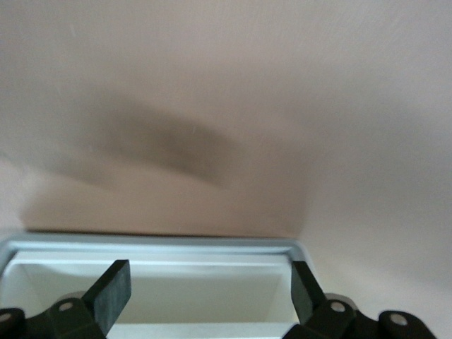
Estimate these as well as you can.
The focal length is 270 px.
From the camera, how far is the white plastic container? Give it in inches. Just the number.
11.1
